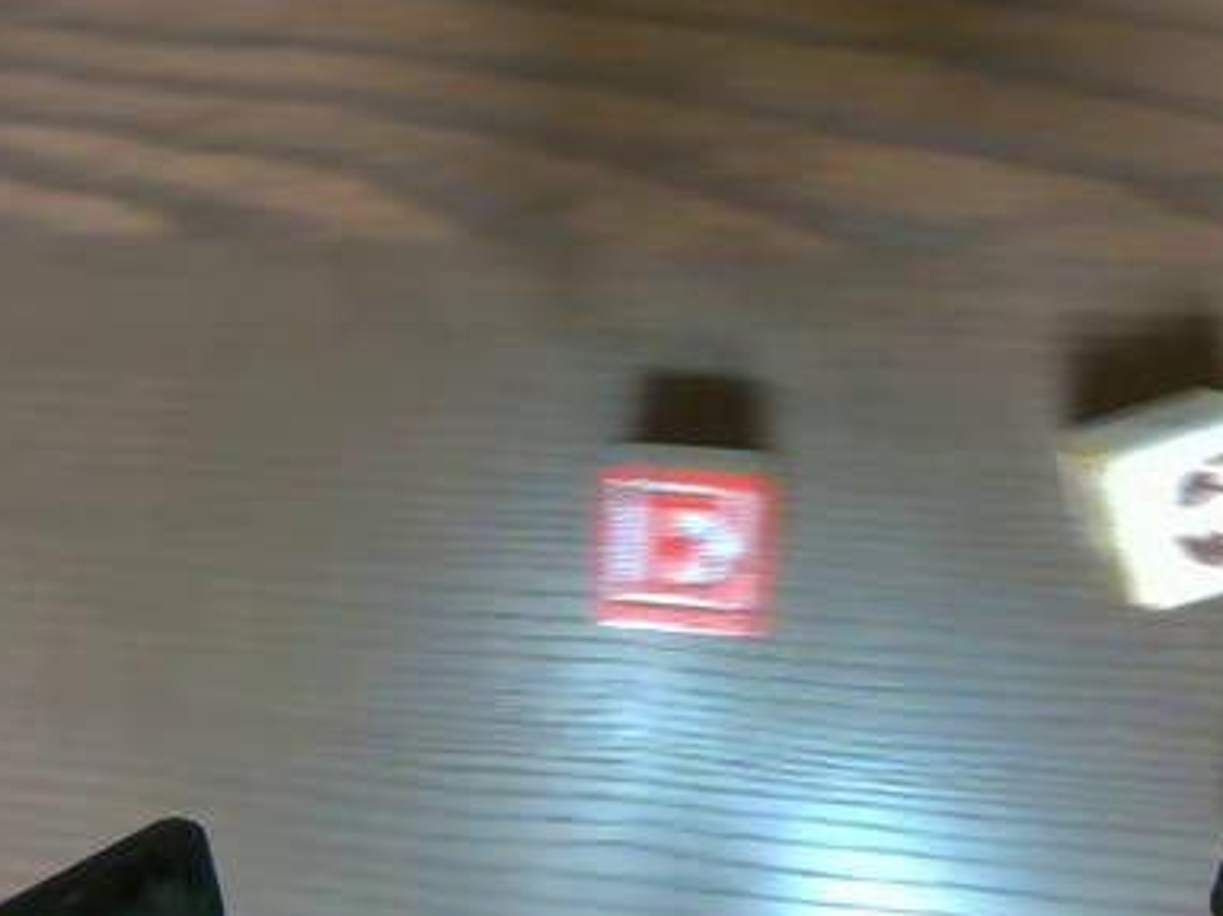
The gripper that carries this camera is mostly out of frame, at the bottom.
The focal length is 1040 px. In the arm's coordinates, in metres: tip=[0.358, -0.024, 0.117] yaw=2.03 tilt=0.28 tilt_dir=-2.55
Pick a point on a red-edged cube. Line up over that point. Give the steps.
Red-edged cube: pixel (688, 502)
Where the gripper would land: (722, 605)
Offset right in the image ≈ -0.007 m
Offset up in the image ≈ 0.020 m
Image right, in the arm's axes = (cos(yaw), sin(yaw)) = (cos(2.03), sin(2.03)) = (-0.443, 0.896)
Image up, in the arm's axes = (-sin(yaw), cos(yaw)) = (-0.896, -0.443)
Move = offset right × image right + offset up × image up = -0.007 × (-0.443, 0.896) + 0.020 × (-0.896, -0.443) = (-0.015, -0.015) m
New position = tip + move = (0.358, -0.024) + (-0.015, -0.015) = (0.343, -0.039) m
Distance to move = √((-0.015)² + (-0.015)²) = 0.021 m
Lined up before moving (within 0.02 m)? 0.021 ≥ 0.02, so no
